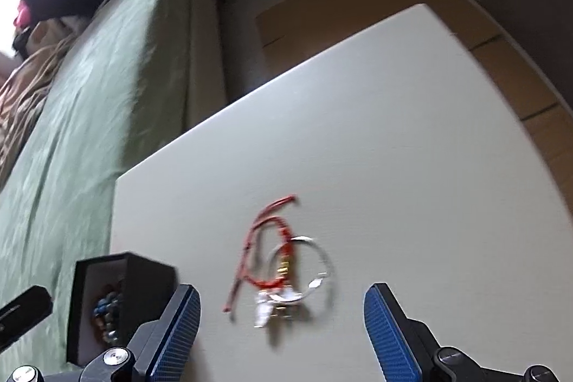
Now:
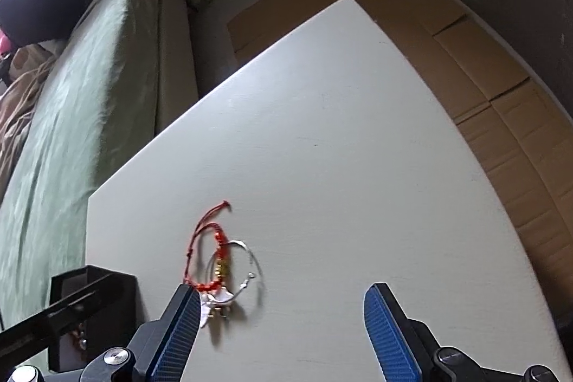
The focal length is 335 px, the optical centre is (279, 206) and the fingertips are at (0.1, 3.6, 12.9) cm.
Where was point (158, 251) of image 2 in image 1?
[204, 241]
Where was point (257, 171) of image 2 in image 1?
[329, 167]
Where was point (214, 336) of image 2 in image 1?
[273, 337]
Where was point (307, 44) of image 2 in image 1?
[378, 45]
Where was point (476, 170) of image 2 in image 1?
[549, 184]
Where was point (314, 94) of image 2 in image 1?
[391, 97]
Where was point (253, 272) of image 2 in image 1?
[325, 271]
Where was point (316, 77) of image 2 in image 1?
[392, 80]
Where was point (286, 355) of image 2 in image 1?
[359, 358]
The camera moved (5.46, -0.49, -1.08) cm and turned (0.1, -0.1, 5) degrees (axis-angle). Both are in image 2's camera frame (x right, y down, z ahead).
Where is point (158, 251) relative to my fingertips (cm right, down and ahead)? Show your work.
Match in image 1: (204, 241)
Lens distortion: too large to triangulate
Estimated depth ≈ 31.0 cm
Right of the camera ≈ -11.8 cm
Down from the camera ≈ 4.4 cm
From the fingertips = (right, down, depth) - fingertips = (-11.8, 4.4, 31.0) - (0.1, 3.6, 12.9) = (-11.9, 0.8, 18.1) cm
Is that point where the fingertips would close? no
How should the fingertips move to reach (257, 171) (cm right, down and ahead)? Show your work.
Match in image 1: (329, 167)
Lens distortion: small
Without the rotation = (329, 167) rotated by (-0.1, 0.1, -5) degrees = (326, 163)
Parallax in x = 326 - 257 = 69 px
Pixels from centre = 326 - 279 = 47 px
Depth = (focal length * move right - pixels from centre * move ahead) / parallax = (335 * 5.46 - 47 * (-1.08)) / 69 = (1829.1 - (-50.76)) / 69 = 1879.86 / 69 = 27.2 cm
Right of the camera = (x - centre x) * depth / focal length = (257 - 279) * 27.2 / 335 = -1.8 cm
Down from the camera = (y - centre y) * depth / focal length = (171 - 206) * 27.2 / 335 = -2.8 cm
From the fingertips = (right, down, depth) - fingertips = (-1.8, -2.8, 27.2) - (0.1, 3.6, 12.9) = (-1.9, -6.4, 14.3) cm
Is that point where the fingertips would close? no
